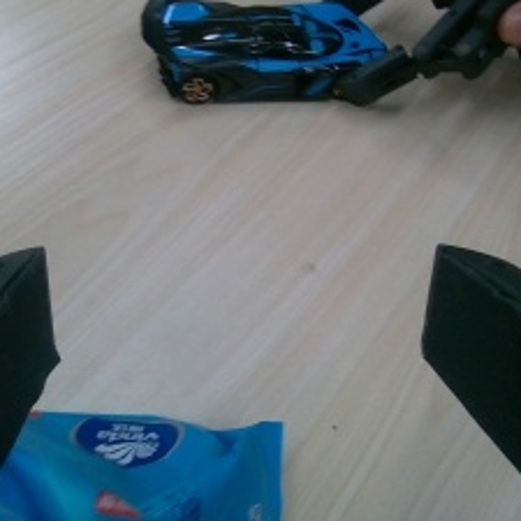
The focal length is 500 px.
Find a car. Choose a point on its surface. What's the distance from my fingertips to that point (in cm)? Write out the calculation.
Where the fingertips would meet: at (233, 276), depth ≈ 11.4 cm
Car: at (239, 52), depth ≈ 28.5 cm
Ahead = object depth - fingertip depth = 28.5 - 11.4 = 17.1 cm
Right of the fingertips ≈ 1.8 cm
Down from the fingertips ≈ -11.6 cm
Distance = √(ahead² + right² + down²) = √(17.1² + 1.8² + (-11.6)²) = 20.7 cm
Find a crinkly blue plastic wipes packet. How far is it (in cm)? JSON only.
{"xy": [191, 480], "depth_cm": 15.2}
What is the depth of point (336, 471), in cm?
19.7
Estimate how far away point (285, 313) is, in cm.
23.2
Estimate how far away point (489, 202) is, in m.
0.271
